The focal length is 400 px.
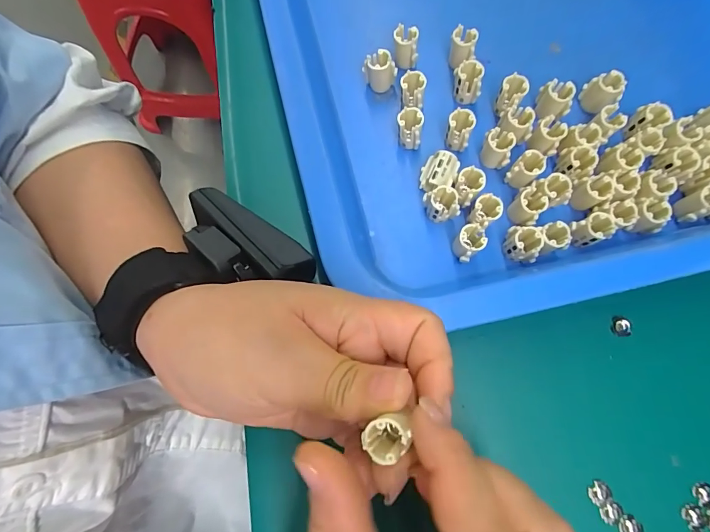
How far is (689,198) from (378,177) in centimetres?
17.1

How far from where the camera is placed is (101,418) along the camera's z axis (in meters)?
0.18

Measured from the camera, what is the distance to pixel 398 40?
0.769 ft

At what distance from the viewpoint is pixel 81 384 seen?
164 mm

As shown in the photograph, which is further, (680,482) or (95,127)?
(95,127)

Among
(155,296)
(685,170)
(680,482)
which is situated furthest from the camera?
(685,170)

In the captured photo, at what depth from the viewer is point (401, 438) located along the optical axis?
5.02 inches

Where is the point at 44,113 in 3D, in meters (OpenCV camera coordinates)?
(-0.172, -0.084, 0.224)

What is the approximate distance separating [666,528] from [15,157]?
376 mm

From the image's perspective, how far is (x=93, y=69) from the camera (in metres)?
0.26

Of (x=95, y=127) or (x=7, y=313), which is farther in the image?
(x=95, y=127)

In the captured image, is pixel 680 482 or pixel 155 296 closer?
pixel 155 296

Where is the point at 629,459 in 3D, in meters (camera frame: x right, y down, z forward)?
(0.134, 0.094, 0.195)

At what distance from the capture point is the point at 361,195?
234 millimetres

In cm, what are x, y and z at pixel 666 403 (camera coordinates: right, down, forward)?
(15.8, 7.0, 20.3)

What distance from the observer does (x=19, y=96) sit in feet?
0.70

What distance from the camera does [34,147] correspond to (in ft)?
0.73

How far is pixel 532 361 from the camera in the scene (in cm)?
20.8

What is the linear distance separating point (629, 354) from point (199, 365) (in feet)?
0.69

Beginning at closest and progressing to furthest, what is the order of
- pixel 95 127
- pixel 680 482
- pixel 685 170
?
pixel 680 482, pixel 685 170, pixel 95 127

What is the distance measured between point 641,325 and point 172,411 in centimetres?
26.7

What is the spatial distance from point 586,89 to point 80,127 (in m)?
0.29

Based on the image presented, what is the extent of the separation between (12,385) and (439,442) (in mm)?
149
